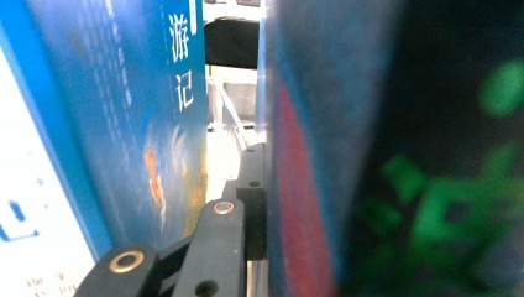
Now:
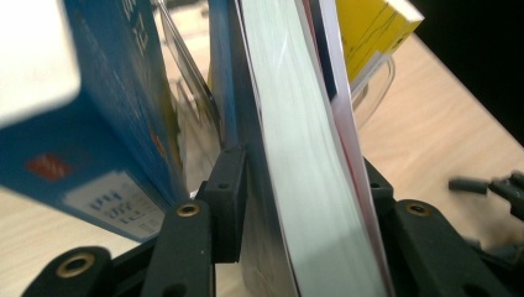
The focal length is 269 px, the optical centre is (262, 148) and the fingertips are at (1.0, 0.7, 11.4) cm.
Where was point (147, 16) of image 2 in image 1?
[198, 76]
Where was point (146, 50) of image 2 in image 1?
[185, 111]
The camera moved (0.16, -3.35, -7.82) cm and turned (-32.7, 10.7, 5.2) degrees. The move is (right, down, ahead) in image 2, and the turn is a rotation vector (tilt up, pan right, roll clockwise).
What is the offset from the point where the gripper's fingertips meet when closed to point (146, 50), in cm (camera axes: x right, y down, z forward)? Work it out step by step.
Match in image 1: (185, 111)
Lens distortion: small
Without the rotation = (185, 111) rotated by (32.7, -10.7, -5.2) degrees = (77, -82)
Shift in y = -82 - 50 = -132 px
Pixels from centre = -82 - 148 = -230 px
Depth = (focal length * move down - pixels from centre * move ahead) / shift = (269 * (-3.35) - (-230) * (-7.82)) / (-132) = (-901.15 - 1798.6) / (-132) = -2699.75 / (-132) = 20.5 cm
Right of the camera = (x - centre x) * depth / focal length = (146 - 262) * 20.5 / 269 = -8.8 cm
Down from the camera = (y - centre y) * depth / focal length = (50 - 148) * 20.5 / 269 = -7.5 cm
From the fingertips = (right, down, depth) - fingertips = (-8.8, -7.5, 20.5) - (1.0, 0.7, 11.4) = (-9.8, -8.2, 9.1) cm
Is that point where the fingertips would close? no
